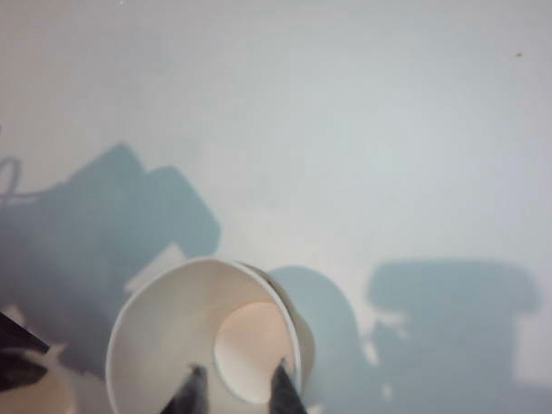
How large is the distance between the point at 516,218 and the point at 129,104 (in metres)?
0.282

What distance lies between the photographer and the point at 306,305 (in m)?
0.252

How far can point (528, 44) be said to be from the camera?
26.6 cm

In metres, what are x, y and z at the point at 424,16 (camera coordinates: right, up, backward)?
(0.103, 0.132, -0.289)

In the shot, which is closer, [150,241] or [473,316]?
[473,316]

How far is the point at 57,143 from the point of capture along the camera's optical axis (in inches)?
13.08

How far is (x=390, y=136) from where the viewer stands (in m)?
0.270

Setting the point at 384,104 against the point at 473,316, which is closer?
the point at 473,316

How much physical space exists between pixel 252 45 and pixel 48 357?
0.264m

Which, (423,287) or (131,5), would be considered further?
(131,5)

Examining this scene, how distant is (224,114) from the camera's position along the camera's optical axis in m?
0.304

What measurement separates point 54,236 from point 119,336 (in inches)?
7.07

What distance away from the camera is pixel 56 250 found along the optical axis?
304 mm

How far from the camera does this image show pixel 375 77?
284mm

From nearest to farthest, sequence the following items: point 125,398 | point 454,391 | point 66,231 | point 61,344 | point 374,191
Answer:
point 125,398, point 454,391, point 374,191, point 61,344, point 66,231

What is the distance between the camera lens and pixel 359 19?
30.1 cm

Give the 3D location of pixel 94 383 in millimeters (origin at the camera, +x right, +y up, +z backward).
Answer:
(-116, -113, -269)

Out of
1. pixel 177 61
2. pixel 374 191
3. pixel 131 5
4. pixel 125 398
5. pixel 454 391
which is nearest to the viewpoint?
pixel 125 398

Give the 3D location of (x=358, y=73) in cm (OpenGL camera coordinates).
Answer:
(5.7, 9.3, -28.8)

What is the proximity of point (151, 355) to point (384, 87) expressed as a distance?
21.7cm

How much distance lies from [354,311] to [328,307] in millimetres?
16

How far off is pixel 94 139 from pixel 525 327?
31.6 centimetres

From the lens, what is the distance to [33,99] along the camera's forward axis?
352mm
